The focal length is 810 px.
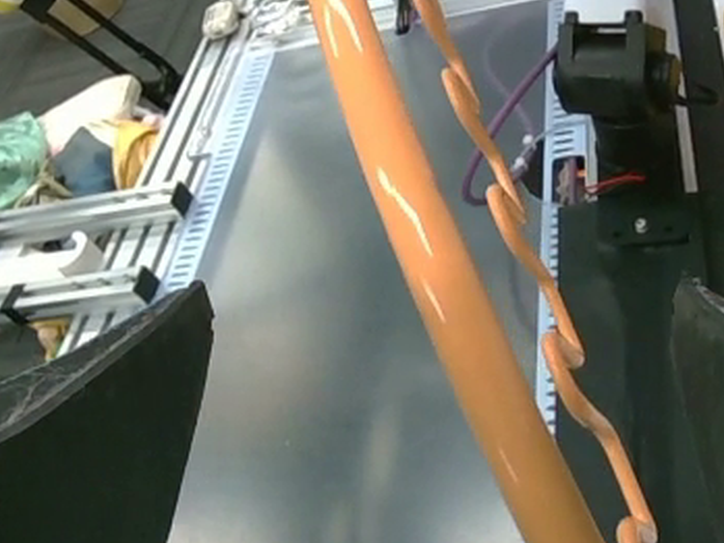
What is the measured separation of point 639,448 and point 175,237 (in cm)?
51.3

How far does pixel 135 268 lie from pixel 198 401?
67.4cm

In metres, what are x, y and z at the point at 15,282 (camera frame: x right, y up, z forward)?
(-0.341, -0.009, 0.846)

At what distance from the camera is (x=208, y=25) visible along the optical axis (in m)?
1.051

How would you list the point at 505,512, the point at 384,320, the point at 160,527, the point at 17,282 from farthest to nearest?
the point at 17,282 → the point at 384,320 → the point at 505,512 → the point at 160,527

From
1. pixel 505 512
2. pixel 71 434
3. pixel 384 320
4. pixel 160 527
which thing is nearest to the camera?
pixel 71 434

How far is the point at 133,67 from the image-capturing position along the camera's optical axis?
2667mm

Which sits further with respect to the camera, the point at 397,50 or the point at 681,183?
the point at 397,50

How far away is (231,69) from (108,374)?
3.082 ft

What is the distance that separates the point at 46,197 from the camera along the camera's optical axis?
1.749 metres

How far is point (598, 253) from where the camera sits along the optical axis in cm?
62.8

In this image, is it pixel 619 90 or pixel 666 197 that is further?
pixel 666 197

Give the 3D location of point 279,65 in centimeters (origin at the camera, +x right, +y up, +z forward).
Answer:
(-9.8, 24.7, 96.8)

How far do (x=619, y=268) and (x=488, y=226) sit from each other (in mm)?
125

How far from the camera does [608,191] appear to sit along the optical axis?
2.135ft

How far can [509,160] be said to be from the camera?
28.81 inches

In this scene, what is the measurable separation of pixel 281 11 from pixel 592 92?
1.894 feet

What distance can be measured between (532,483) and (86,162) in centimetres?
172.0

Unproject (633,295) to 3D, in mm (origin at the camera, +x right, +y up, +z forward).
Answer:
(204, -18, 594)

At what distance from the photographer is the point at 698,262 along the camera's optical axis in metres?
0.587

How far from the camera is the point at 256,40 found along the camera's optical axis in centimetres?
102.0

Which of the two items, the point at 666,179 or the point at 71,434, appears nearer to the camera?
the point at 71,434

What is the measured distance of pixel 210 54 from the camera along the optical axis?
104.2 centimetres
